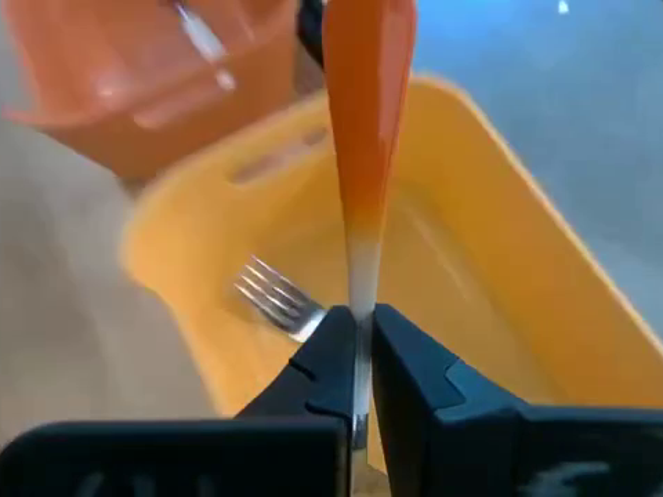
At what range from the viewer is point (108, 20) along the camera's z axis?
28.9 centimetres

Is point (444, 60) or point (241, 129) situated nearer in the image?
point (241, 129)

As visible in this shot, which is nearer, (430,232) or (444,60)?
(430,232)

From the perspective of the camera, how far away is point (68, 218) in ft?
0.822

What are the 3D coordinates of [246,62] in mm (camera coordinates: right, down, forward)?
(-38, -83, 199)

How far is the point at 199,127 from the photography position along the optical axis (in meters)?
0.223

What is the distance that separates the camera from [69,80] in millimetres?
248

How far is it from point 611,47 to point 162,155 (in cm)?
27.1

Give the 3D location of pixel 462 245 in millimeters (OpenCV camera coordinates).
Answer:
(63, -2, 218)

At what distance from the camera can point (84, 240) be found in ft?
0.807

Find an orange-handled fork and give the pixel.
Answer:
(359, 131)

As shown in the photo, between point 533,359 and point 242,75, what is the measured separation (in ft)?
0.607

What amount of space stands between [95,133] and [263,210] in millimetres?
81

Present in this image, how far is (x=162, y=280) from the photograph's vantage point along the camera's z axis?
168 millimetres

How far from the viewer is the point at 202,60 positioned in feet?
0.606

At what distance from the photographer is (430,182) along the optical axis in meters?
0.220

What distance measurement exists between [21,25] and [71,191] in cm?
8.9

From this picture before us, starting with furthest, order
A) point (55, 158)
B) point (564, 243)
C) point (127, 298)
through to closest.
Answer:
point (55, 158), point (127, 298), point (564, 243)
